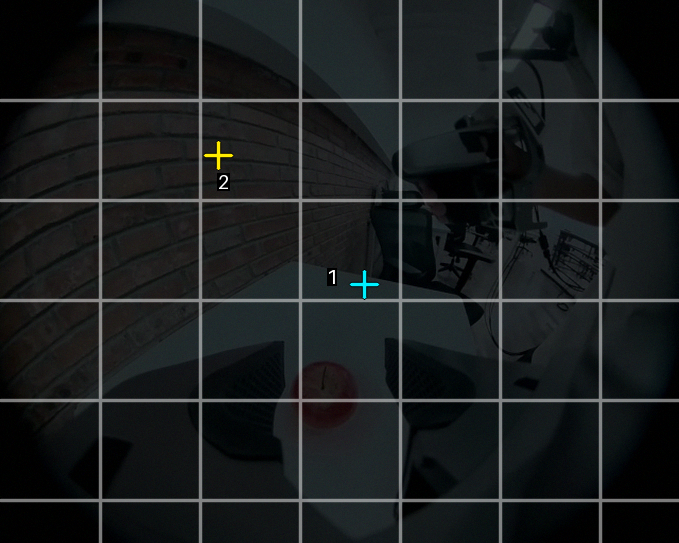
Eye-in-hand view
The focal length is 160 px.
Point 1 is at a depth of 462 millimetres.
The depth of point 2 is 281 millimetres.
